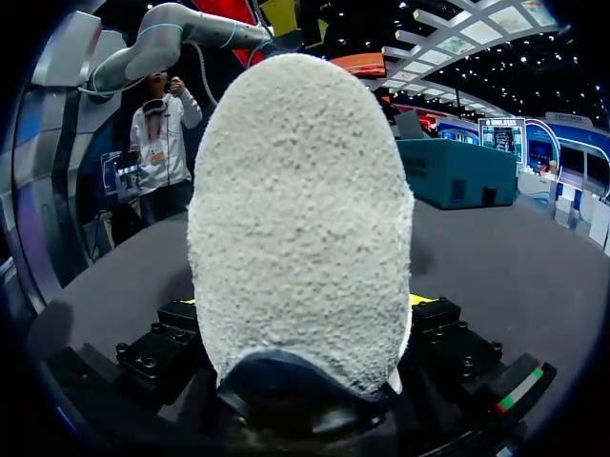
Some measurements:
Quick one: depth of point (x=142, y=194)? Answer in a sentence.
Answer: The distance between the lens and point (x=142, y=194) is 929 millimetres.
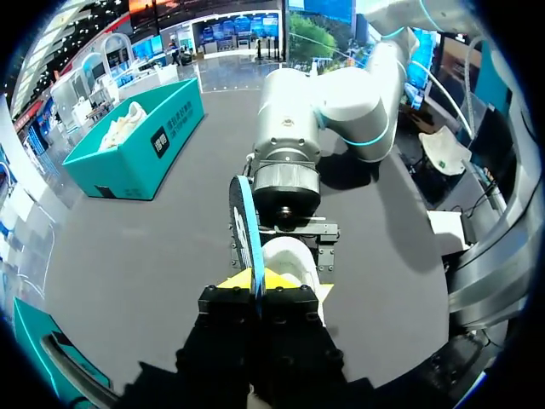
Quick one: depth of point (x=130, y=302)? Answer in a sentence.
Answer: The distance between the lens and point (x=130, y=302) is 200 millimetres.
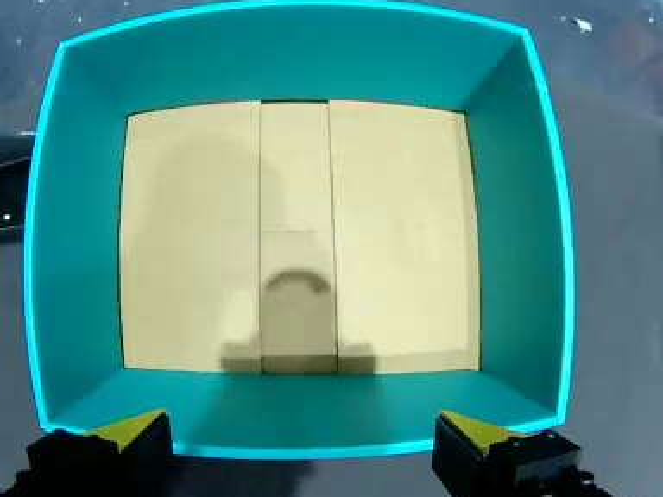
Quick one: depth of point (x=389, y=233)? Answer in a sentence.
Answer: The distance between the lens and point (x=389, y=233) is 340 millimetres.
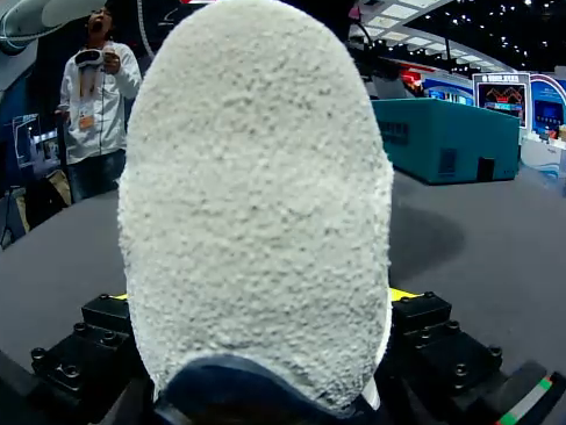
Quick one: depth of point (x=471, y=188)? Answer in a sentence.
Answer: The distance between the lens and point (x=471, y=188) is 330 millimetres.
